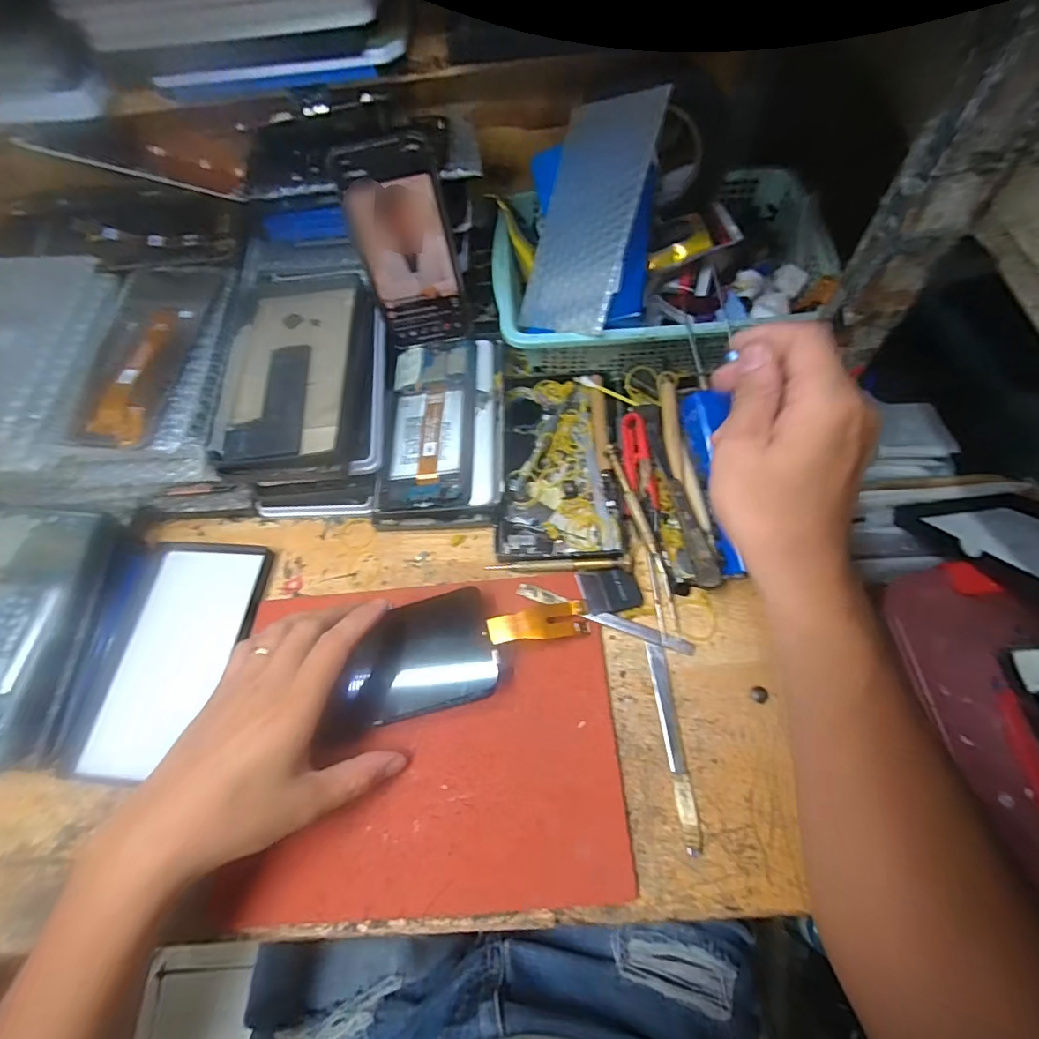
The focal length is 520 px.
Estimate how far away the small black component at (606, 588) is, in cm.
37.9
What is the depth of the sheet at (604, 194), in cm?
39.8
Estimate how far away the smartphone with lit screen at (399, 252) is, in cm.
41.5
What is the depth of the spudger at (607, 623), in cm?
37.1
